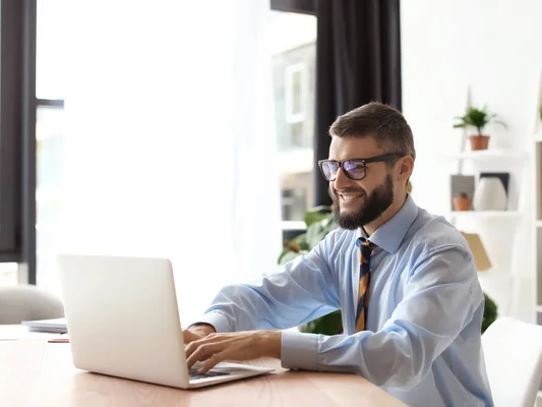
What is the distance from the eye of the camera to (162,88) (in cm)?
398

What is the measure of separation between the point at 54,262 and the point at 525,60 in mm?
2481

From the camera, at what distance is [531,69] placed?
3.59m

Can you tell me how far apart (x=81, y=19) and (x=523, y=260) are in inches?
93.7

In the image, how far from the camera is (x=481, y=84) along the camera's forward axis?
12.7 feet

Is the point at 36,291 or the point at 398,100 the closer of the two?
the point at 36,291

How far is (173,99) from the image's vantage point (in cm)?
401

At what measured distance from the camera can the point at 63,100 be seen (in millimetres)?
3974

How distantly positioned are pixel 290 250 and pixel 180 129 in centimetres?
85

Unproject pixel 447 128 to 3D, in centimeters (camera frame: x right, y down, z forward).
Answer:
(91, -38, 404)

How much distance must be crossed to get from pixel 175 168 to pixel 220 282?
0.64 metres

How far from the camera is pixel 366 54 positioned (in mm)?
4613

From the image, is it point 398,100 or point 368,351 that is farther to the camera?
point 398,100

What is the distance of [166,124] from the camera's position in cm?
399

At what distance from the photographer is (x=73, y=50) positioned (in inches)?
149

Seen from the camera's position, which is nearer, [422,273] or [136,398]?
[136,398]

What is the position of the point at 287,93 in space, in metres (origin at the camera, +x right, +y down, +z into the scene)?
(0.10, -0.66, 4.72)

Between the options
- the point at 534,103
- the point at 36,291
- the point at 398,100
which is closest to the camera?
the point at 36,291

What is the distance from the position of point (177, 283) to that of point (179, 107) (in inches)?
35.2

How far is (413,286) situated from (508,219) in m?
2.17

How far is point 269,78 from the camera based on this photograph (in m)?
4.23

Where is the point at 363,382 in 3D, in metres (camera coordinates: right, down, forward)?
(0.17, 0.33, 1.47)

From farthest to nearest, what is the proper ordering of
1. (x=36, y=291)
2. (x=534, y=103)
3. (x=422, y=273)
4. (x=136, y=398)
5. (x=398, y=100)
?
(x=398, y=100), (x=534, y=103), (x=36, y=291), (x=422, y=273), (x=136, y=398)
